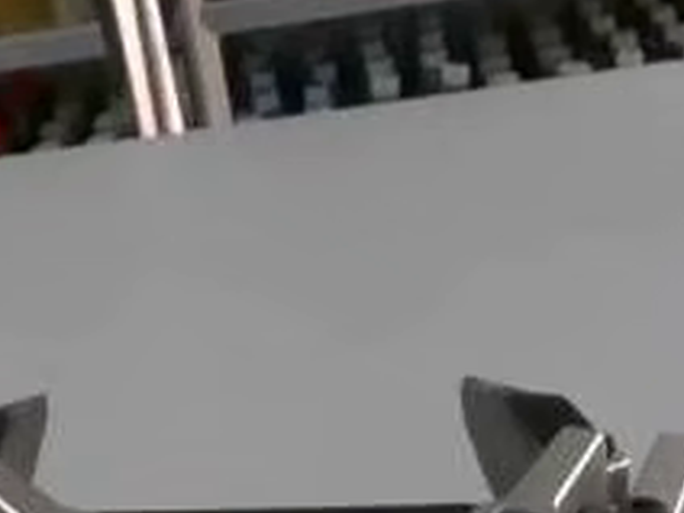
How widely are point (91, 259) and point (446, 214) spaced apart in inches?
7.51

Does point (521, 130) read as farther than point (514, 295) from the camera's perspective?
Yes

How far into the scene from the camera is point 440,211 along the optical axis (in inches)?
22.35

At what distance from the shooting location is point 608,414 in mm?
422

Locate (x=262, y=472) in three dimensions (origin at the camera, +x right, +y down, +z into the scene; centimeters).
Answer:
(-3.2, 8.2, 41.1)

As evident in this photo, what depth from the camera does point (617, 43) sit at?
4.145 feet

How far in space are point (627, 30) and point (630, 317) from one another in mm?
924

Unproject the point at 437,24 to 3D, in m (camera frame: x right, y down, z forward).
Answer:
(0.120, -0.302, 1.372)

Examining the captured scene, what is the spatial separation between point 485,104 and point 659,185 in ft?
0.477

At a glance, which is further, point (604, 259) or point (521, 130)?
point (521, 130)

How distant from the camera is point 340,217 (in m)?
0.572

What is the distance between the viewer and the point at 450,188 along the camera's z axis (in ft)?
1.926

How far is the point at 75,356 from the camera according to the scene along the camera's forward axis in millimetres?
486

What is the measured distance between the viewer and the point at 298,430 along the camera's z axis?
432 mm

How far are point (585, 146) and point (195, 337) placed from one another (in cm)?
25.5

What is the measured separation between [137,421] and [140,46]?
27.89 inches

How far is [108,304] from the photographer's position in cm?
52.2

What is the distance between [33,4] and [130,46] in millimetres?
182

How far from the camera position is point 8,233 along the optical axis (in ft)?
1.972

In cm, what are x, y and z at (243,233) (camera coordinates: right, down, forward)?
(-5.4, -1.3, 56.9)
